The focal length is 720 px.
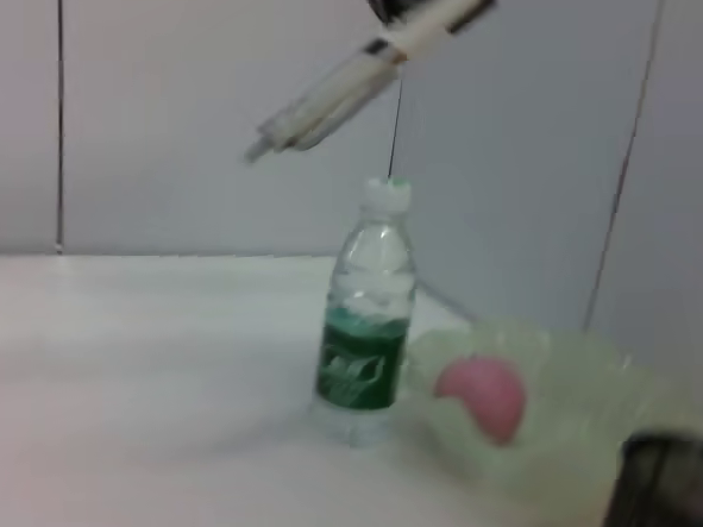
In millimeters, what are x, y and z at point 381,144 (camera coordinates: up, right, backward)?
(157, 39, -952)

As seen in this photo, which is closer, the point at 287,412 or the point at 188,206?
the point at 287,412

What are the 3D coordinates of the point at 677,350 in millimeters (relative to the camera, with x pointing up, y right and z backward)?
(-65, 245, -544)

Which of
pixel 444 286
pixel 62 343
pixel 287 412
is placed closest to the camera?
pixel 287 412

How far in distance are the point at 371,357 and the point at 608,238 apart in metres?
0.257

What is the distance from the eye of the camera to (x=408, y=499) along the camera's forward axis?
44.8 cm

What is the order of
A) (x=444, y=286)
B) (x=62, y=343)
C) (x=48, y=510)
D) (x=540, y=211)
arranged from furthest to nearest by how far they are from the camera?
(x=444, y=286), (x=540, y=211), (x=62, y=343), (x=48, y=510)

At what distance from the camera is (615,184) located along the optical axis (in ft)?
1.980

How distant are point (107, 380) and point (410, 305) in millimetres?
237

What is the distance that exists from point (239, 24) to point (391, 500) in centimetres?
58.6

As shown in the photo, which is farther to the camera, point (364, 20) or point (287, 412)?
point (364, 20)

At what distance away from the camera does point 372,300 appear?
0.470 metres

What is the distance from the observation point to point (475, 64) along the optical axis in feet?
2.575

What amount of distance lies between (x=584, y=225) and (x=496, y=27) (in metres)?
0.245

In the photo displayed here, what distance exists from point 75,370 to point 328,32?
0.515 metres

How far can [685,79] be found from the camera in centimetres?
53.9

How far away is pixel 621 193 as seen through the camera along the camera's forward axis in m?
0.598

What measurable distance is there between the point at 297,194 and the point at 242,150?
0.309ft

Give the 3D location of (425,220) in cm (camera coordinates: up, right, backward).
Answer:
(5.3, 9.1, -88.5)

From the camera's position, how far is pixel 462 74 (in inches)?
31.88

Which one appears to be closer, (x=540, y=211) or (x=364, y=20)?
(x=540, y=211)

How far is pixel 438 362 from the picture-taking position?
55.2 cm

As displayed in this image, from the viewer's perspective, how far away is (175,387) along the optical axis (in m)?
0.547
